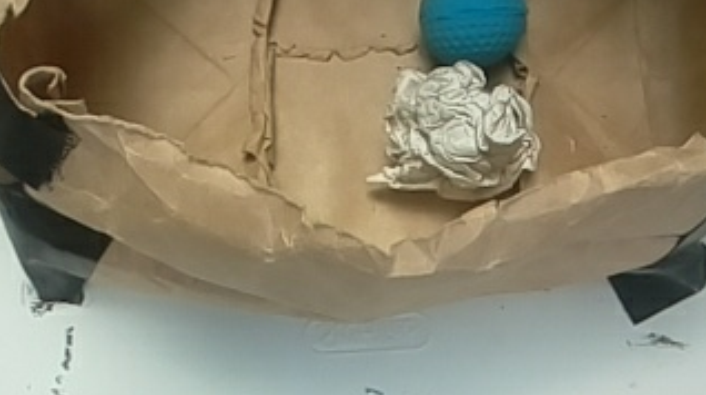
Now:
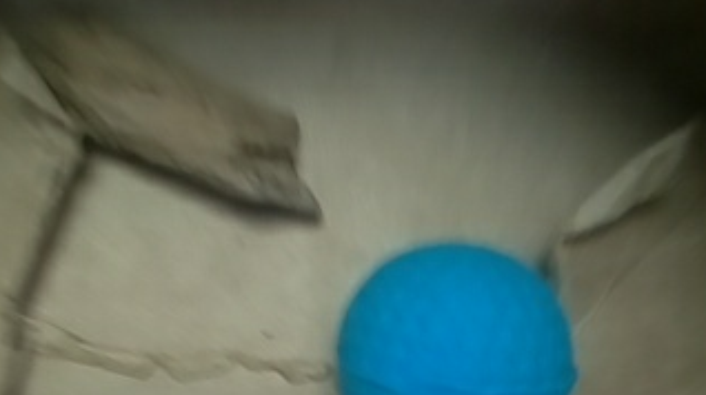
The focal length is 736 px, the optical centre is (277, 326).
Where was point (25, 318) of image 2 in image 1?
[270, 40]
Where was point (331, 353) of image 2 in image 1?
[415, 35]
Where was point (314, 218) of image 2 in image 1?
out of view
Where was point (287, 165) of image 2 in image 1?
out of view
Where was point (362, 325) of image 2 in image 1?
out of view
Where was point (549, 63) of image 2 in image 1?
out of view
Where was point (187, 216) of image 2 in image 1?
out of view
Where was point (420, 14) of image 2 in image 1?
out of view
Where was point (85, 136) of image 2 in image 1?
out of view
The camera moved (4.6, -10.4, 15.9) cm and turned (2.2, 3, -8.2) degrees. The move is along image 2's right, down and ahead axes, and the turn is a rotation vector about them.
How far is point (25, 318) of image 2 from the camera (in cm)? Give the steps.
Match in image 1: (270, 40)
Lens distortion: small
Without the rotation = (270, 40) rotated by (-2.2, -3, 8.2) degrees = (270, 71)
Parallax in y = 71 - 318 = -247 px
Pixels from centre = 71 - 326 = -255 px
Depth = (focal length * move down - pixels from centre * move ahead) / parallax = (736 * (-10.4) - (-255) * 15.9) / (-247) = (-7654.4 - (-4054.5)) / (-247) = -3599.9 / (-247) = 14.6 cm
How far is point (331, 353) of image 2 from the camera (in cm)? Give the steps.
Match in image 1: (415, 35)
Lens distortion: small
Without the rotation = (415, 35) rotated by (-2.2, -3, 8.2) degrees = (411, 89)
Parallax in y = 89 - 353 = -264 px
Pixels from centre = 89 - 326 = -237 px
Depth = (focal length * move down - pixels from centre * move ahead) / parallax = (736 * (-10.4) - (-237) * 15.9) / (-264) = (-7654.4 - (-3768.3)) / (-264) = -3886.1 / (-264) = 14.7 cm
